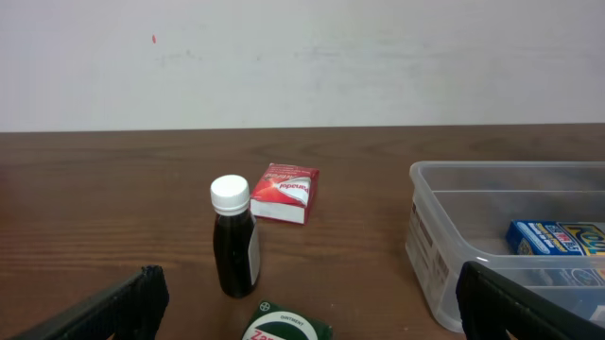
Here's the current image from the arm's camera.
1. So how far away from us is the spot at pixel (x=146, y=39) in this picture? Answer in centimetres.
51.3 centimetres
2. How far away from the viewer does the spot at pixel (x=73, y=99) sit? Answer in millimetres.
557 millimetres
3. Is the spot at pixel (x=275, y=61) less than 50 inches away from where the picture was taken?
yes
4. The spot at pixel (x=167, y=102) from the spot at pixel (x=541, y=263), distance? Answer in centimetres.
58.8 centimetres
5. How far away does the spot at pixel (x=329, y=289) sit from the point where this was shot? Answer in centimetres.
29.4 centimetres
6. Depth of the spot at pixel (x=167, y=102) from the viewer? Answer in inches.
22.5 inches
